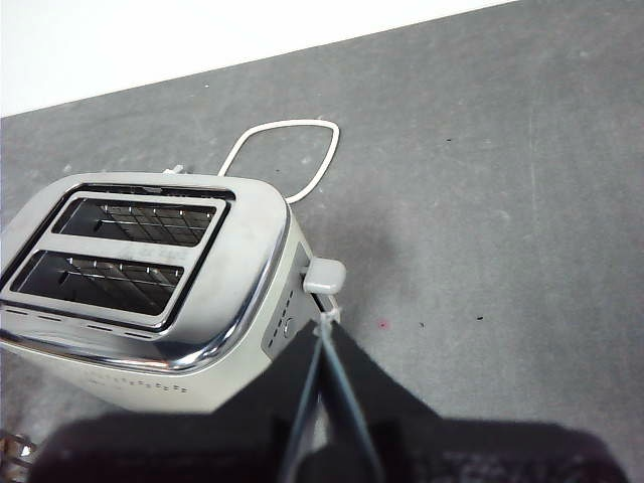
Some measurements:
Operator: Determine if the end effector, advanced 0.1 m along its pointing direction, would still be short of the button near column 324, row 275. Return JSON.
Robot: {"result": true}
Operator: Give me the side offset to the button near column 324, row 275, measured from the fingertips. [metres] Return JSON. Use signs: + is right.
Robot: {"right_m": -0.003}
